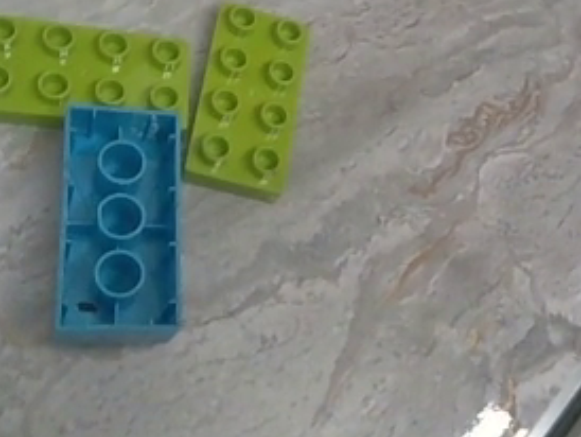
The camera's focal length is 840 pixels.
(1) How broad is the small blue brick seen at (x=121, y=153)?
Solution: About 1.2 inches
(2) What depth does the camera see the lime brick seen at (x=32, y=68) at?
Solution: About 9.6 inches
(3) Work out how long the small blue brick seen at (x=121, y=153) is.
Solution: About 2.6 inches
(4) What distance separates the small blue brick seen at (x=121, y=153) from the camera?
Solution: About 9.3 inches
